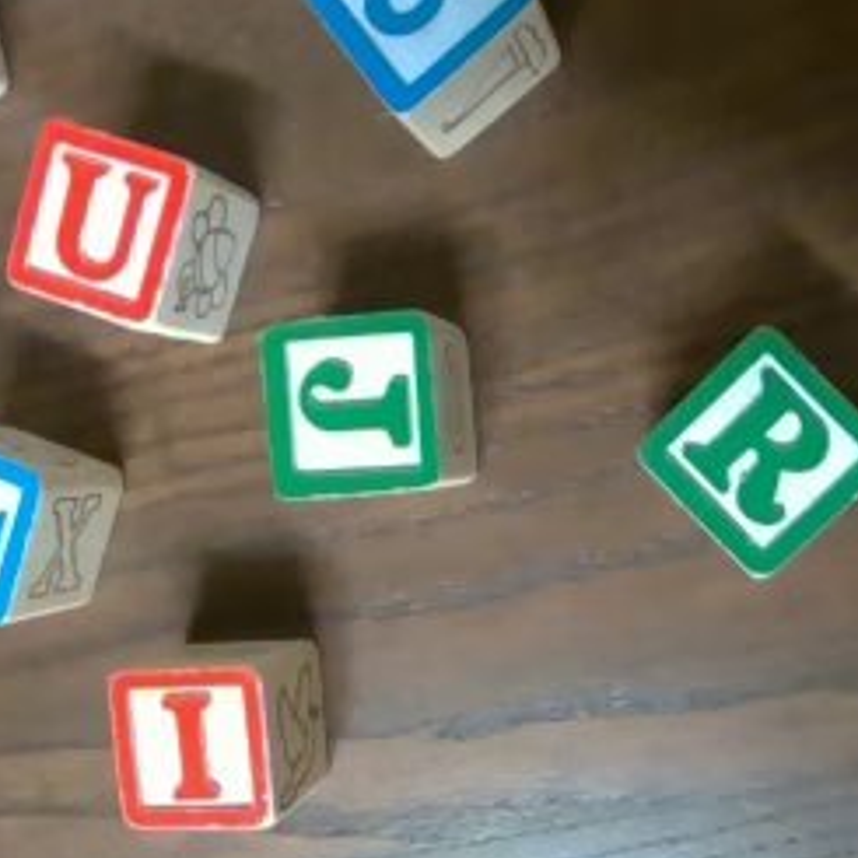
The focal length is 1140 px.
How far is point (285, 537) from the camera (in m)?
0.230
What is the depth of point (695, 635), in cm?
21.7
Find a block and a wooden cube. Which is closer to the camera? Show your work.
Block: pixel (768, 457), depth ≈ 18.1 cm
Wooden cube: pixel (222, 712), depth ≈ 20.3 cm
Compare the depths: 18.1 < 20.3
Answer: block
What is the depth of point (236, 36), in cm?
22.0
